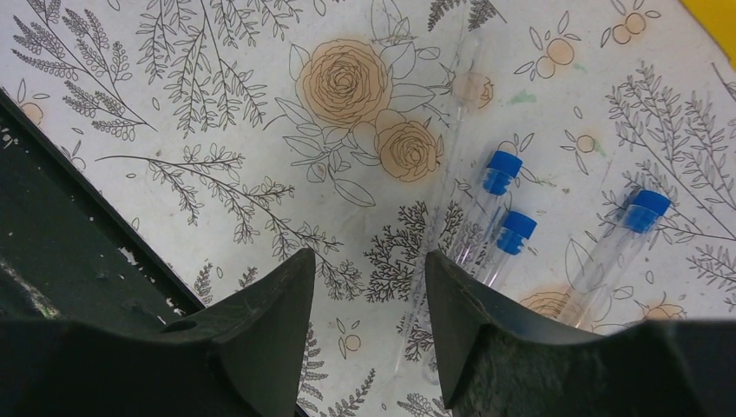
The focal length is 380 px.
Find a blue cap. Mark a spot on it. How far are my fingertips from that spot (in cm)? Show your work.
Where the fingertips would meet: at (369, 259), depth ≈ 14.9 cm
Blue cap: at (504, 165), depth ≈ 15.9 cm
Ahead = object depth - fingertip depth = 15.9 - 14.9 = 1.0 cm
Right of the fingertips ≈ 5.7 cm
Down from the fingertips ≈ -3.8 cm
Distance = √(ahead² + right² + down²) = √(1.0² + 5.7² + (-3.8)²) = 6.9 cm
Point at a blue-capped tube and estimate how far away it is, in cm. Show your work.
Position in the image: (617, 249)
Edges: (595, 247), (626, 267)
Size in the image = √((626 - 595)² + (267 - 247)²) = 37 px
Real size ≈ 1.6 cm
Distance from the camera = focal length × real size / size in the image = 380 × 1.6 / 37 = 16.4 cm
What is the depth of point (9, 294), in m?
0.165
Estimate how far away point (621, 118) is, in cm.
17.1
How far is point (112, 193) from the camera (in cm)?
16.6
